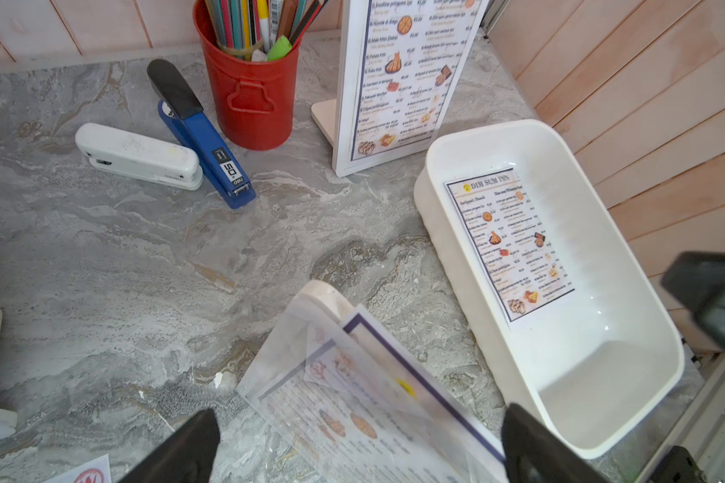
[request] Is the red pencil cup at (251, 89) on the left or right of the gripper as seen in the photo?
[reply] left
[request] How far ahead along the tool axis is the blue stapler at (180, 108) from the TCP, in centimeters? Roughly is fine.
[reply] about 25 cm
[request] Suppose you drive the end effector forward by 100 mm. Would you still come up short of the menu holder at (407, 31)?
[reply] yes
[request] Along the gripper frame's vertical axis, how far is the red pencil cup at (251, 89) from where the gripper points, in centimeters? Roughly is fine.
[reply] 9 cm up
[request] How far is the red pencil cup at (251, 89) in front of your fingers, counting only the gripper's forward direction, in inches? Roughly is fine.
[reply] about 10 in
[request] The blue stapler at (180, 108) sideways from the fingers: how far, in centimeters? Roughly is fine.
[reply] 18 cm left
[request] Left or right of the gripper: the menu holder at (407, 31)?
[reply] right
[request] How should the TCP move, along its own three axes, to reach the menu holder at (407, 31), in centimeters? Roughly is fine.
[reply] 5 cm right, 14 cm up, 27 cm forward
